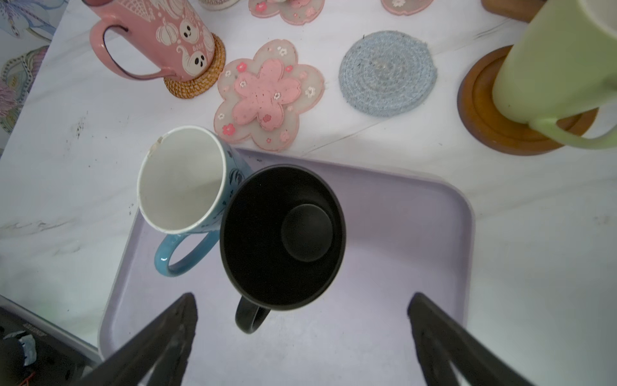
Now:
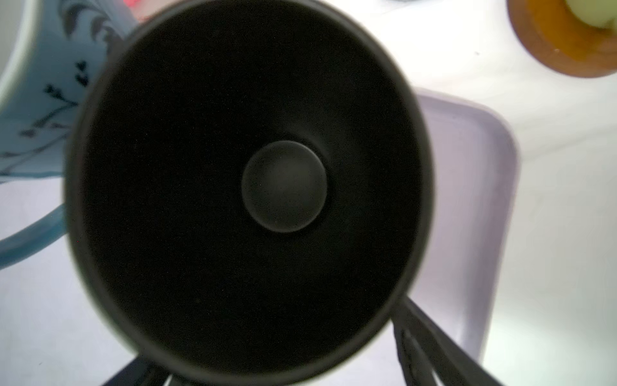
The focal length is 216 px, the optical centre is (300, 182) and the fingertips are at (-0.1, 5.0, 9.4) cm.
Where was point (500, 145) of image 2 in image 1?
[461, 206]
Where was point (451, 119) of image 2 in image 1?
[424, 189]
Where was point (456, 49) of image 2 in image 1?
[425, 142]
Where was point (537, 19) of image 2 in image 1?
[480, 120]
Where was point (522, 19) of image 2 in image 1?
[470, 121]
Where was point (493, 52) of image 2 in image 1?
[452, 142]
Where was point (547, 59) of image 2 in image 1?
[492, 145]
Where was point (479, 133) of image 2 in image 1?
[446, 198]
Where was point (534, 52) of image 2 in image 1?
[482, 140]
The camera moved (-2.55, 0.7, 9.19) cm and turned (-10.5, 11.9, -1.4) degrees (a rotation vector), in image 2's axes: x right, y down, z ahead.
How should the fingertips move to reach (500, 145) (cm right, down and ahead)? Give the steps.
Match in image 1: (461, 206)
Lens distortion: small
Corrected for the turn = (461, 206) rotated by (10.5, -11.9, 1.4) degrees = (399, 169)
Disparity in x = 399 - 500 = -101 px
Pixels from centre = 399 - 300 = 99 px
Depth = (focal length * move right - pixels from centre * move ahead) / disparity = (216 * (-2.55) - 99 * 9.19) / (-101) = (-550.8 - 909.81) / (-101) = -1460.61 / (-101) = 14.5 cm
Right of the camera: about 13.5 cm
Down from the camera: about -2.3 cm
Offset = (right, down, depth) - fingertips = (13.5, -2.3, 14.5) - (-0.1, 5.0, 9.4) = (13.6, -7.3, 5.1) cm
Between the fingers? no
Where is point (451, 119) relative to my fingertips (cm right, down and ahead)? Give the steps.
Match in image 1: (424, 189)
Lens distortion: small
Corrected for the turn = (424, 189) rotated by (10.5, -11.9, 1.4) degrees = (371, 152)
Disparity in x = 371 - 451 = -80 px
Pixels from centre = 371 - 300 = 71 px
Depth = (focal length * move right - pixels from centre * move ahead) / disparity = (216 * (-2.55) - 71 * 9.19) / (-80) = (-550.8 - 652.49) / (-80) = -1203.29 / (-80) = 15.0 cm
Right of the camera: about 10.5 cm
Down from the camera: about -4.1 cm
Offset = (right, down, depth) - fingertips = (10.5, -4.1, 15.0) - (-0.1, 5.0, 9.4) = (10.6, -9.1, 5.6) cm
Between the fingers? no
